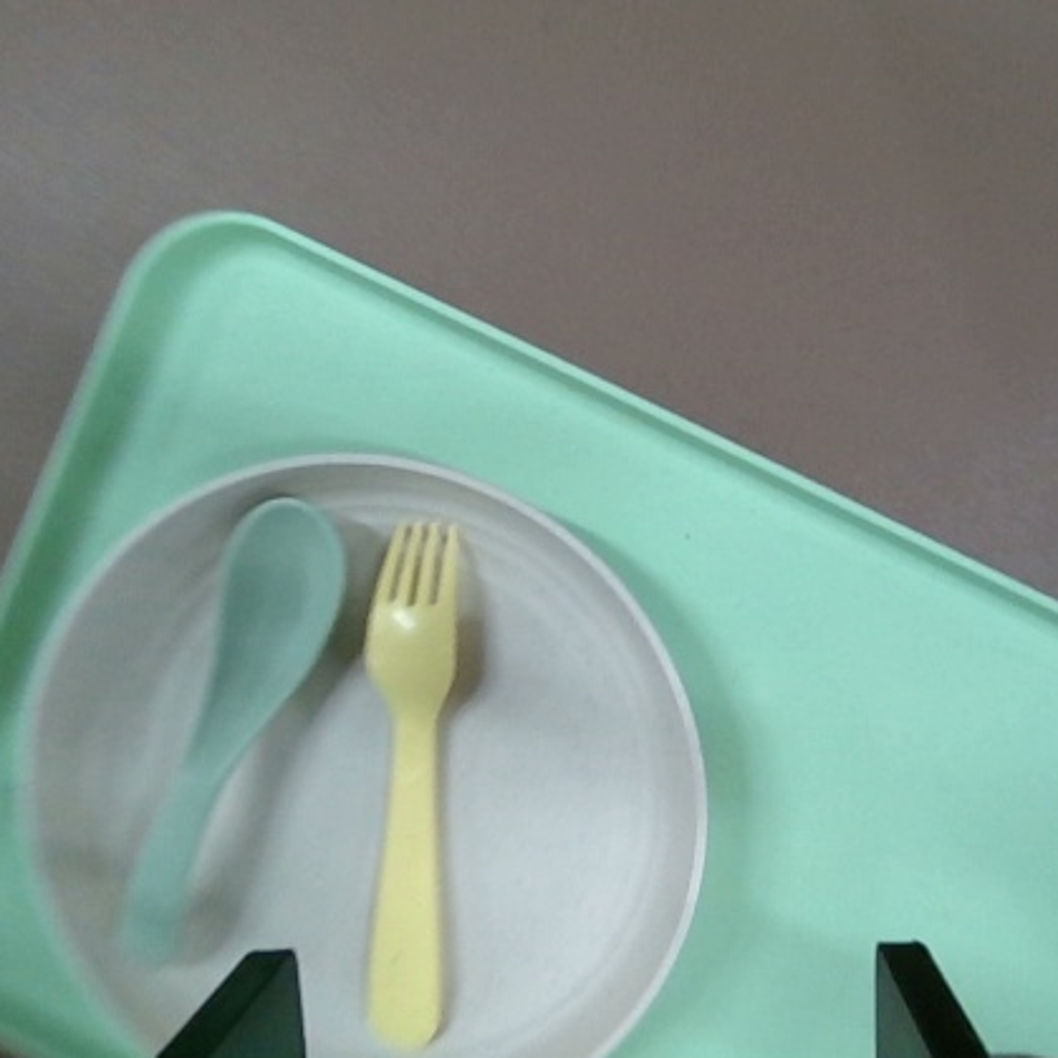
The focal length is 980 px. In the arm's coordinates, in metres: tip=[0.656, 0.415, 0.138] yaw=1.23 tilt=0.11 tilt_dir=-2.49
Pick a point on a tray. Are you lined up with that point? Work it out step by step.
Tray: at (955, 763)
Going straight down, the gripper lands at: (655, 787)
Error right in the image ≈ 0.089 m
Error up in the image ≈ 0.006 m
Image right, in the arm's axes = (cos(yaw), sin(yaw)) = (cos(1.23), sin(1.23)) = (0.334, 0.942)
Image up, in the arm's axes = (-sin(yaw), cos(yaw)) = (-0.942, 0.334)
Move = error right × image right + error up × image up = 0.089 × (0.334, 0.942) + 0.006 × (-0.942, 0.334) = (0.024, 0.086) m
New position = tip + move = (0.656, 0.415) + (0.024, 0.086) = (0.680, 0.501) m
Distance to move = √(0.024² + 0.086²) = 0.089 m
Lined up (within 0.02 m)? 0.089 ≥ 0.02, so no
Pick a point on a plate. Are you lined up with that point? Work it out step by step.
Plate: at (574, 771)
Going straight down, the gripper lands at: (655, 787)
Error right in the image ≈ -0.024 m
Error up in the image ≈ 0.005 m
Image right, in the arm's axes = (cos(yaw), sin(yaw)) = (cos(1.23), sin(1.23)) = (0.334, 0.942)
Image up, in the arm's axes = (-sin(yaw), cos(yaw)) = (-0.942, 0.334)
Move = error right × image right + error up × image up = -0.024 × (0.334, 0.942) + 0.005 × (-0.942, 0.334) = (-0.013, -0.021) m
New position = tip + move = (0.656, 0.415) + (-0.013, -0.021) = (0.643, 0.394) m
Distance to move = √((-0.013)² + (-0.021)²) = 0.025 m
Lined up (within 0.02 m)? 0.025 ≥ 0.02, so no
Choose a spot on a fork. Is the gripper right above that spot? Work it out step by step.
Fork: at (410, 650)
Going straight down, the gripper lands at: (655, 787)
Error right in the image ≈ -0.067 m
Error up in the image ≈ 0.043 m
Image right, in the arm's axes = (cos(yaw), sin(yaw)) = (cos(1.23), sin(1.23)) = (0.334, 0.942)
Image up, in the arm's axes = (-sin(yaw), cos(yaw)) = (-0.942, 0.334)
Move = error right × image right + error up × image up = -0.067 × (0.334, 0.942) + 0.043 × (-0.942, 0.334) = (-0.063, -0.049) m
New position = tip + move = (0.656, 0.415) + (-0.063, -0.049) = (0.593, 0.366) m
Distance to move = √((-0.063)² + (-0.049)²) = 0.080 m
Lined up (within 0.02 m)? 0.080 ≥ 0.02, so no
